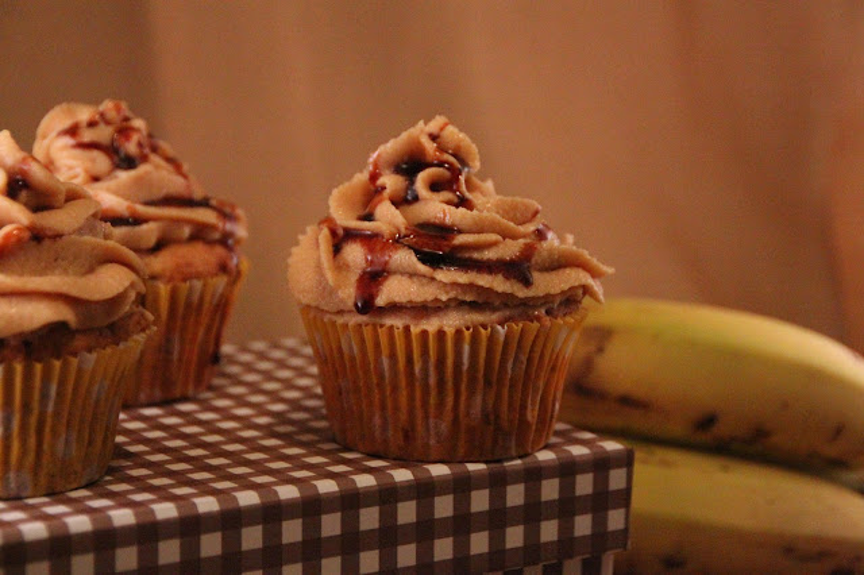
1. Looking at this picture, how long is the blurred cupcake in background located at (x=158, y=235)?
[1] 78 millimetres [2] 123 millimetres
[1] 78 millimetres
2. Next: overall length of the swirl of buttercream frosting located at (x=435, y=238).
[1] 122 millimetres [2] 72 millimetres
[2] 72 millimetres
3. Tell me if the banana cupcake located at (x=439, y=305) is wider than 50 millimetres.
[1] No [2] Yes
[2] Yes
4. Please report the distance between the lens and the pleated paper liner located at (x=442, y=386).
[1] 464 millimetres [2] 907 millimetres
[1] 464 millimetres
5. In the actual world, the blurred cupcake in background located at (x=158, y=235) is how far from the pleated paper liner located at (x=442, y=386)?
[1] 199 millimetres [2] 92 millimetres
[2] 92 millimetres
